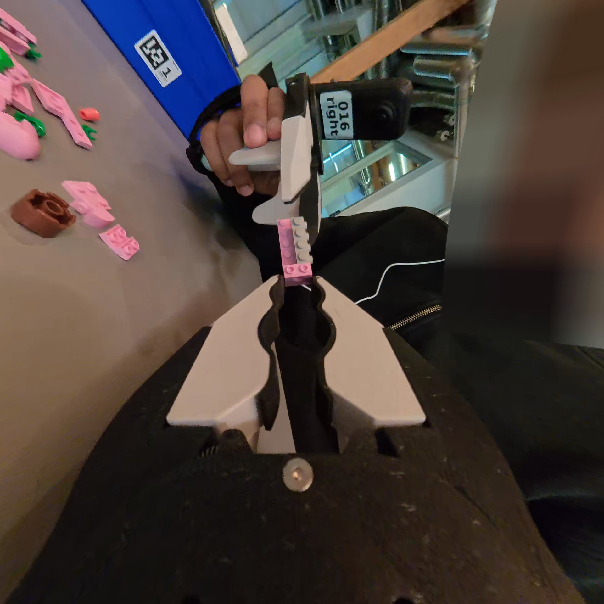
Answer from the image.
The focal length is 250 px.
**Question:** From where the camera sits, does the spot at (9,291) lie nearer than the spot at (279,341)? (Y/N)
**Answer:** Y.

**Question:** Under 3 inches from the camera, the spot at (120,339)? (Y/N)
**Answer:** N.

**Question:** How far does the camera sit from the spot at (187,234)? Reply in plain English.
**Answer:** The spot at (187,234) is at a depth of 8.8 inches.

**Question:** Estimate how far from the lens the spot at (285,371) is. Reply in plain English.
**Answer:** By my estimate, the spot at (285,371) is 10.7 inches from the camera.

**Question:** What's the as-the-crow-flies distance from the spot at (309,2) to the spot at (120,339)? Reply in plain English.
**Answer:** The distance separating the spot at (309,2) and the spot at (120,339) is roughly 297.3 inches.

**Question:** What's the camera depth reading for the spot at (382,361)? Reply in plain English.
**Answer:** The depth of the spot at (382,361) is 3.2 inches.

